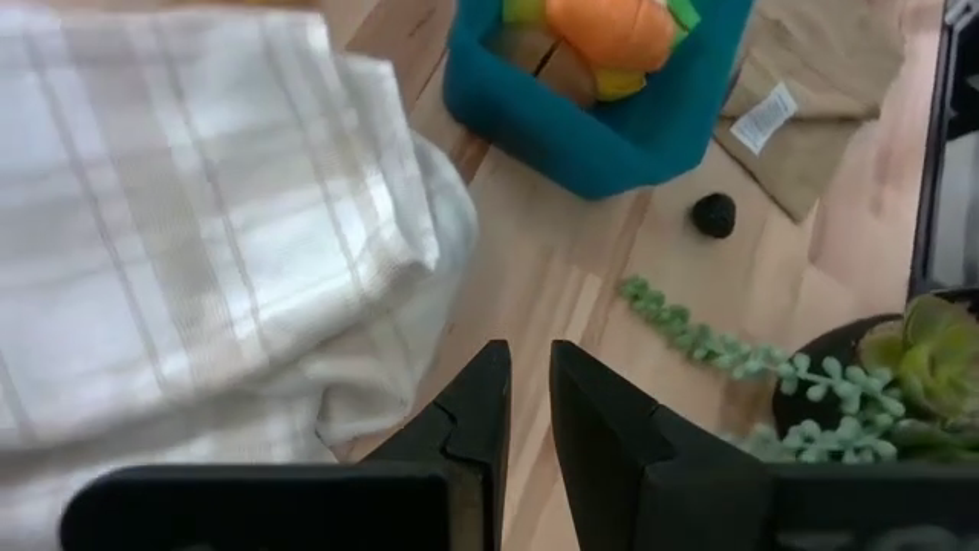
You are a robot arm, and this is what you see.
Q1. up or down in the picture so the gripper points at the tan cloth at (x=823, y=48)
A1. Up

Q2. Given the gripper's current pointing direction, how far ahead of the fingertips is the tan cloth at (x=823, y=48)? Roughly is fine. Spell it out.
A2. Three hundred nineteen millimetres

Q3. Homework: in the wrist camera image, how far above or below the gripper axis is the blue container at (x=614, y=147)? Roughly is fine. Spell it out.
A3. Up thirty-six millimetres

